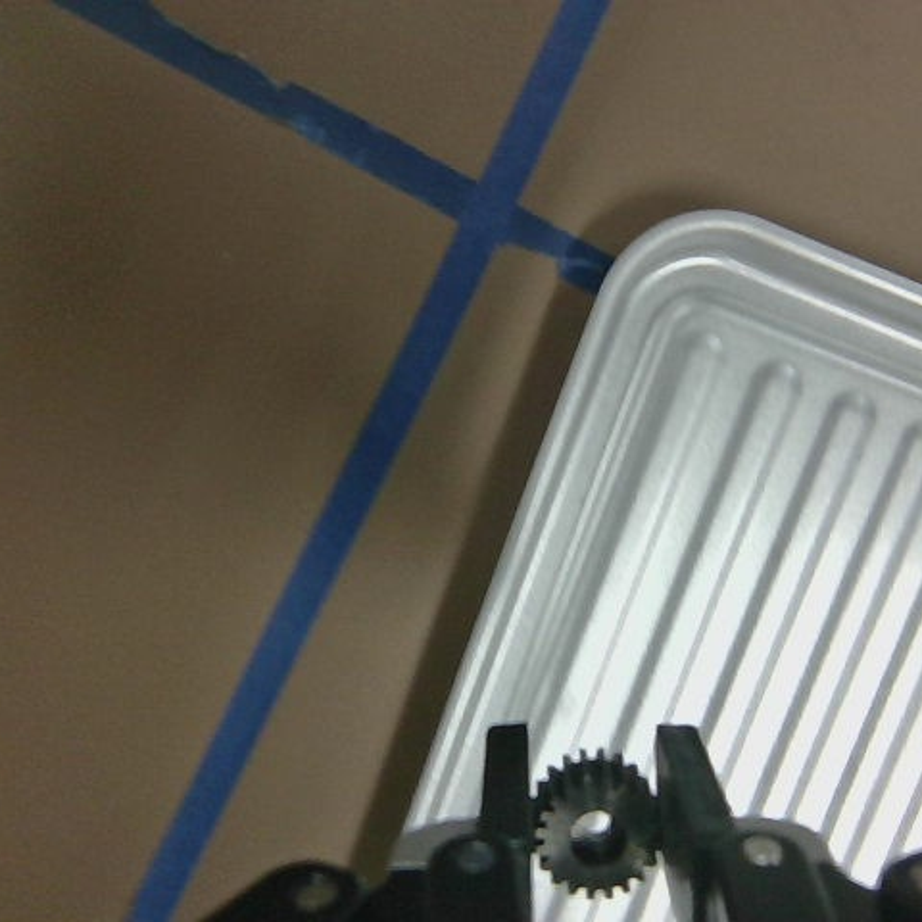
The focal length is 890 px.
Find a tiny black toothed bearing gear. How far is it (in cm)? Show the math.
Location: (596, 826)
Opposite edges: (538, 822), (655, 822)
Apparent span = 655 - 538 = 117 px
Actual span ≈ 1.6 cm
Distance = focal length * actual span / apparent span = 890 * 1.6 / 117 = 12.2 cm
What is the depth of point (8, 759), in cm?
23.0
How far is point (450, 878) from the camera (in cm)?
10.9
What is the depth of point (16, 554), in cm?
22.5
